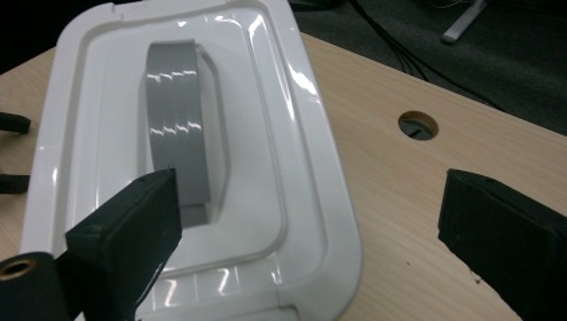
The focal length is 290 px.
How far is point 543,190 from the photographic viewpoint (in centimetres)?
30.9

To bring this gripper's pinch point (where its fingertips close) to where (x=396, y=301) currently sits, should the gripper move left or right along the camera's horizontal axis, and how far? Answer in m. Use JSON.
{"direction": "right", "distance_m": 0.091}

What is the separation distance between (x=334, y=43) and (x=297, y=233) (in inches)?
59.03

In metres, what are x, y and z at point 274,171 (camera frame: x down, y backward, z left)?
(0.007, -0.181, 0.005)

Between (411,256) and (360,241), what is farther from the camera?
(411,256)

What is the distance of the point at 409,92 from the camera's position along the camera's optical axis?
0.396m

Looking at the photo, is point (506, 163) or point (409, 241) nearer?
point (409, 241)

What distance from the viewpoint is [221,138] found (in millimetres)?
192

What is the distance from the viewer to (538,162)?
0.329 m

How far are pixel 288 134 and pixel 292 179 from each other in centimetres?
3.2

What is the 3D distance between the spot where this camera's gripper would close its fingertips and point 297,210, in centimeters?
6.0

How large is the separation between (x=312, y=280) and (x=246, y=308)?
0.036 m

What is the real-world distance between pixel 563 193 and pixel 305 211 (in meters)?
0.319

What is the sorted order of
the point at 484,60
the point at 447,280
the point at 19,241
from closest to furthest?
the point at 447,280, the point at 19,241, the point at 484,60

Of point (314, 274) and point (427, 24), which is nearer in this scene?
point (314, 274)

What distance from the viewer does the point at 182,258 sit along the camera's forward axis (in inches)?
6.38

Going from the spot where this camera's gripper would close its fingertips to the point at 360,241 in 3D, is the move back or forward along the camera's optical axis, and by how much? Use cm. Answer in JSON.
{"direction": "forward", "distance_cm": 4.3}

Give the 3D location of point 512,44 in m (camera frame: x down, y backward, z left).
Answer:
(-0.590, -1.455, -1.166)

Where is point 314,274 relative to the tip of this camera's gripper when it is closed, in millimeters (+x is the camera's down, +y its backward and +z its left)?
(50, -37, -8)

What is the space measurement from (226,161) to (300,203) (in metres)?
0.055

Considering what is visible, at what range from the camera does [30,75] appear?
1.434 ft

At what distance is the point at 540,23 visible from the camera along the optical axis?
1548 mm

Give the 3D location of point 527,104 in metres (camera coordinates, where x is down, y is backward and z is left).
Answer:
(-0.240, -1.226, -1.045)

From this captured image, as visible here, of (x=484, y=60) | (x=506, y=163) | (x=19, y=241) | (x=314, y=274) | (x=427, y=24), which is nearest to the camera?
(x=314, y=274)

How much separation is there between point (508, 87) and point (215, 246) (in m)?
1.585

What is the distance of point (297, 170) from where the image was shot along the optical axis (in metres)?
0.179

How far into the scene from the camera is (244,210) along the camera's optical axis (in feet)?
0.566
